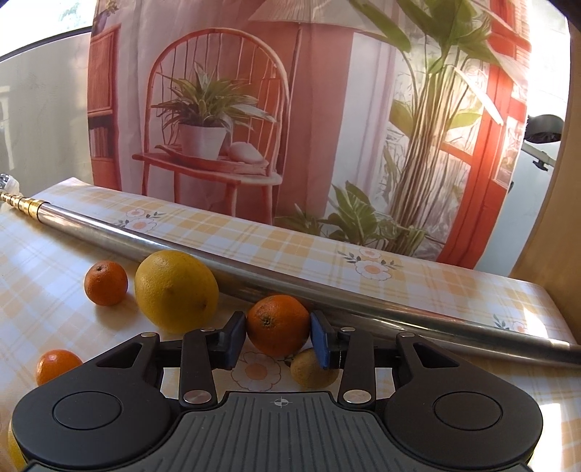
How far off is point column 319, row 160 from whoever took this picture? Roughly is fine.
55 cm
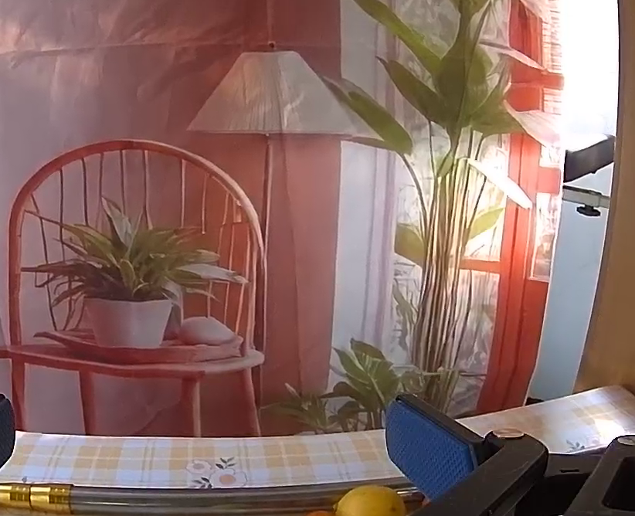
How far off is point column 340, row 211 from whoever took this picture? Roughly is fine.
88 cm
